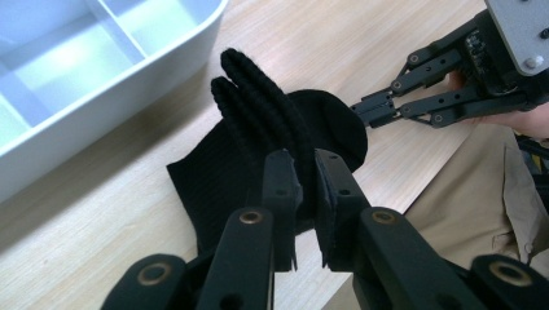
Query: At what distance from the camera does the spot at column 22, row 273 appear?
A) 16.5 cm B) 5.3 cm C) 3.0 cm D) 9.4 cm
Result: A
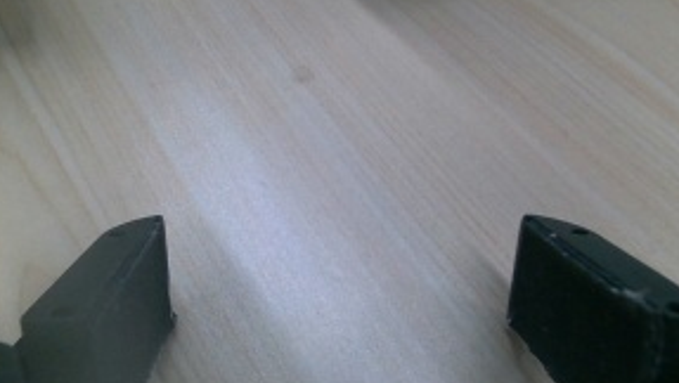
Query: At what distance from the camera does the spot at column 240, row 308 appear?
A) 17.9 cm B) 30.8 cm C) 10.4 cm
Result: C
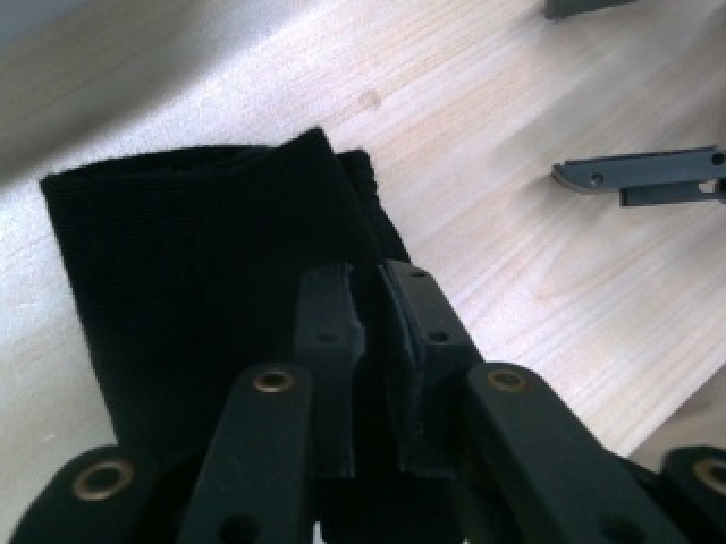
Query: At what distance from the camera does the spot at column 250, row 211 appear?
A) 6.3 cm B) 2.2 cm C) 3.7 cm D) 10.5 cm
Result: D
